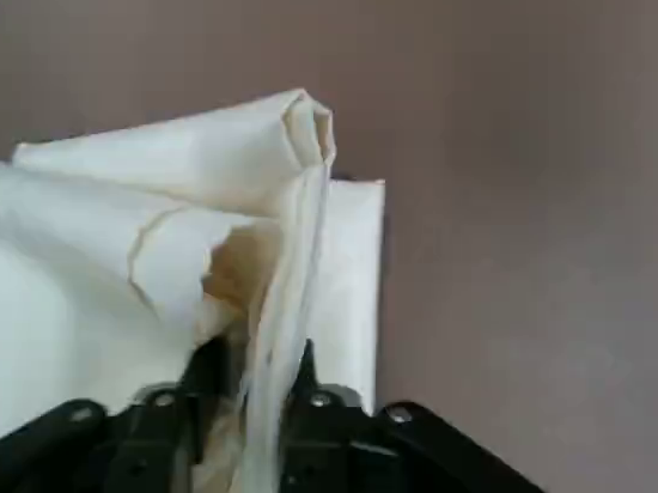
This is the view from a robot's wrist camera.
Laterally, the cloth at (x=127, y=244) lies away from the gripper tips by 42 mm to the left.
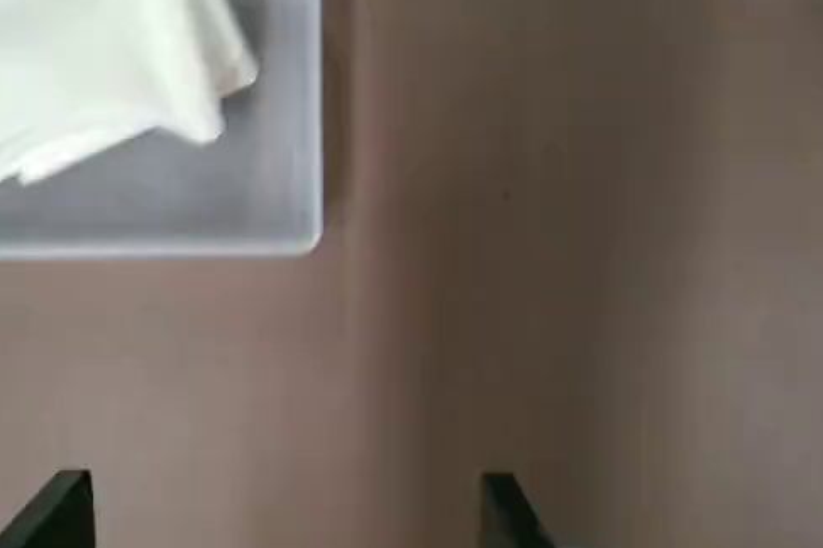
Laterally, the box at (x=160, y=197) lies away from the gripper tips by 143 mm to the left.
